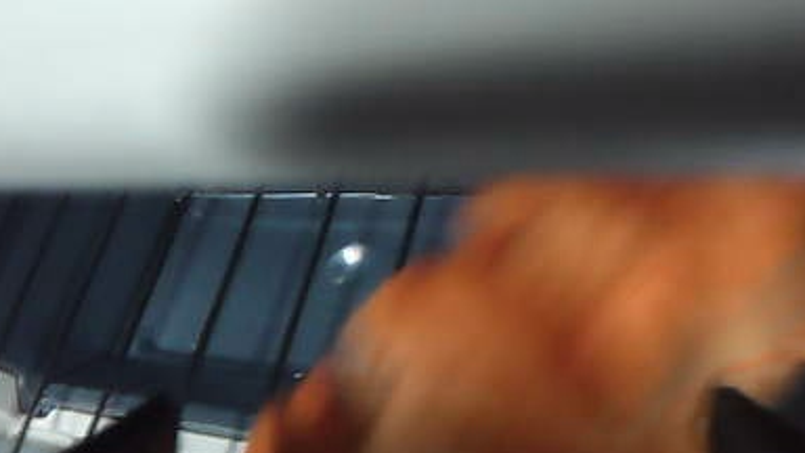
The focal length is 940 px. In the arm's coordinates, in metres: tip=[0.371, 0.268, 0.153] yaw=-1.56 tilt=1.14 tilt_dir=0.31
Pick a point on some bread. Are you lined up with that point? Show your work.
Bread: pixel (554, 407)
Going straight down, the gripper lands at: (449, 423)
Error right in the image ≈ 0.016 m
Error up in the image ≈ -0.002 m
Image right, in the arm's axes = (cos(yaw), sin(yaw)) = (cos(-1.56), sin(-1.56)) = (0.011, -1.000)
Image up, in the arm's axes = (-sin(yaw), cos(yaw)) = (1.000, 0.011)
Move = error right × image right + error up × image up = 0.016 × (0.011, -1.000) + (-0.002) × (1.000, 0.011) = (-0.002, -0.016) m
Target = tip + move = (0.371, 0.268) + (-0.002, -0.016) = (0.369, 0.252) m
Distance to move = √((-0.002)² + (-0.016)²) = 0.016 m
Lined up (within 0.02 m)? 0.016 < 0.02, so yes
